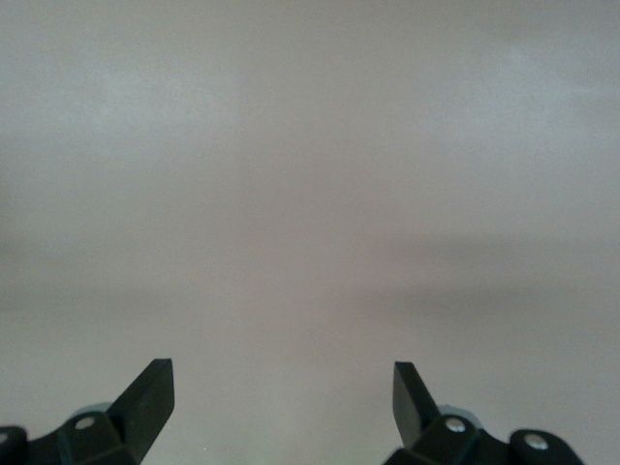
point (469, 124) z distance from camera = 50.6 cm
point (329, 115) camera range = 50.1 cm
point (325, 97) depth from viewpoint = 49.7 cm
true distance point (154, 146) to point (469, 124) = 42.8 cm
